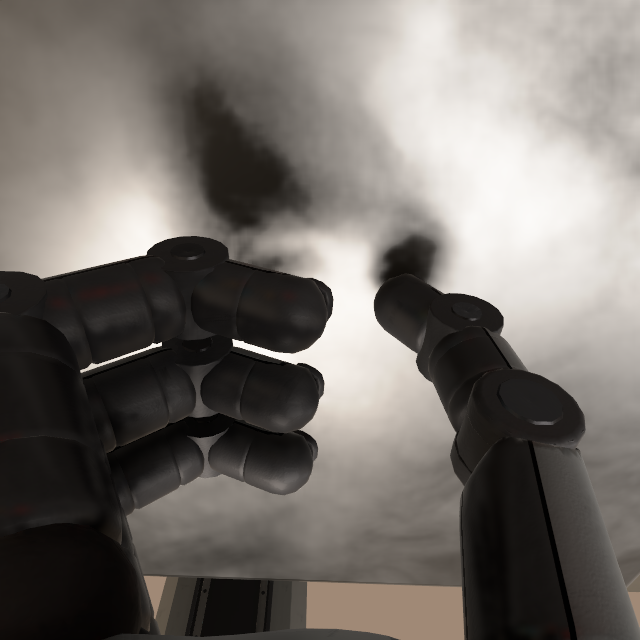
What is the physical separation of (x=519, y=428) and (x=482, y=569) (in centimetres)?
2.7

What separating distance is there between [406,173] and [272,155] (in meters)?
0.037

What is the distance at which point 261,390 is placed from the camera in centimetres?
9.5

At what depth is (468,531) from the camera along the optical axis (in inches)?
2.96

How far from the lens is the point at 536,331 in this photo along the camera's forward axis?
15.6cm

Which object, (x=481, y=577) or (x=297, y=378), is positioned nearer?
(x=481, y=577)

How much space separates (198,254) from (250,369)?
0.089 feet

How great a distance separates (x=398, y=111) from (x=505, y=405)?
78 millimetres

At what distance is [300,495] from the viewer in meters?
0.210

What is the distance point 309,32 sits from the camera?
10.6 cm

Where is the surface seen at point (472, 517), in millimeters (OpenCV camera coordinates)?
(26, 33, 76)

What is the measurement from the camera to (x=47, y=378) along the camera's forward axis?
59 mm

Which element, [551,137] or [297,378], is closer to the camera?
[297,378]

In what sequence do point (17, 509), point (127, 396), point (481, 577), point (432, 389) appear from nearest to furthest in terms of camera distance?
1. point (17, 509)
2. point (481, 577)
3. point (127, 396)
4. point (432, 389)

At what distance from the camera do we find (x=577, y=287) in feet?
0.479

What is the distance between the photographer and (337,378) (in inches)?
6.64

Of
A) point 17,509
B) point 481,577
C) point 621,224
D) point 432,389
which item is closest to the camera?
point 17,509

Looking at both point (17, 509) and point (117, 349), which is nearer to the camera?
point (17, 509)

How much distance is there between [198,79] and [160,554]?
9.15 inches

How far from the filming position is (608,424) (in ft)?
0.601

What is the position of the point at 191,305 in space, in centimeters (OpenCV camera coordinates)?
(-2.5, -0.3, 8.6)

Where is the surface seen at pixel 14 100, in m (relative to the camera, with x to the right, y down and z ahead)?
(-0.078, -0.056, 0.114)

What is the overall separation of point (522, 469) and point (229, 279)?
62mm
